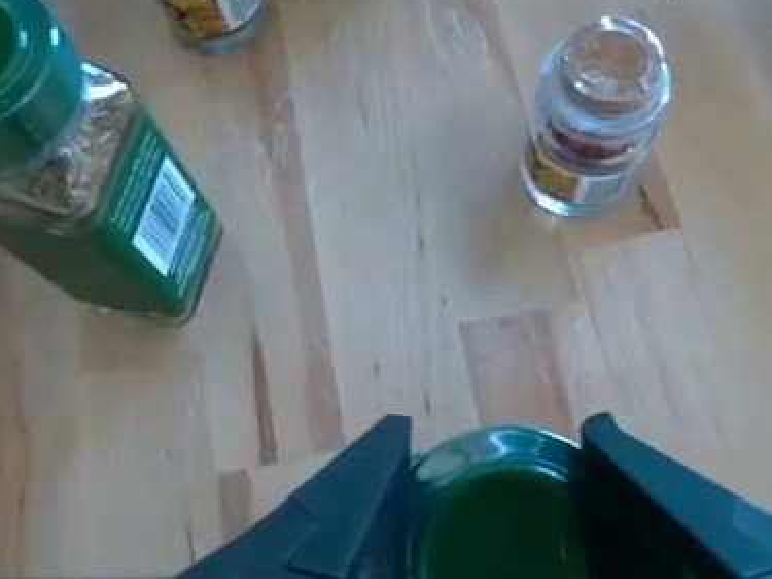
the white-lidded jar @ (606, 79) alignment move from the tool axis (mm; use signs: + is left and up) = (-39, 55)
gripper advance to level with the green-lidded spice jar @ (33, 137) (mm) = 53
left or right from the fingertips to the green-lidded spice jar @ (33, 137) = left
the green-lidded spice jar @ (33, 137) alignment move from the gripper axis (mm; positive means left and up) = (97, 44)
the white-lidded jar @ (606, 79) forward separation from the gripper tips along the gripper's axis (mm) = 107
